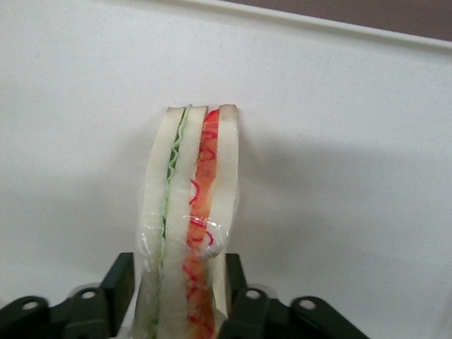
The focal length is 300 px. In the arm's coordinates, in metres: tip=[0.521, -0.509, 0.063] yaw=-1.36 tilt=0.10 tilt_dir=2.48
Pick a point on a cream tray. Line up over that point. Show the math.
Cream tray: at (342, 135)
Where the gripper would land: (180, 267)
Offset right in the picture ≈ 0.100 m
Offset up in the picture ≈ 0.065 m
Picture right, in the arm's axes = (cos(yaw), sin(yaw)) = (cos(-1.36), sin(-1.36)) = (0.209, -0.978)
Picture up, in the arm's axes = (-sin(yaw), cos(yaw)) = (0.978, 0.209)
Move = offset right × picture right + offset up × picture up = 0.100 × (0.209, -0.978) + 0.065 × (0.978, 0.209) = (0.084, -0.084) m
Target = tip + move = (0.521, -0.509) + (0.084, -0.084) = (0.605, -0.593) m
Length of the move = √(0.084² + (-0.084)²) = 0.119 m
Lined up already (within 0.02 m)? 0.119 ≥ 0.02, so no
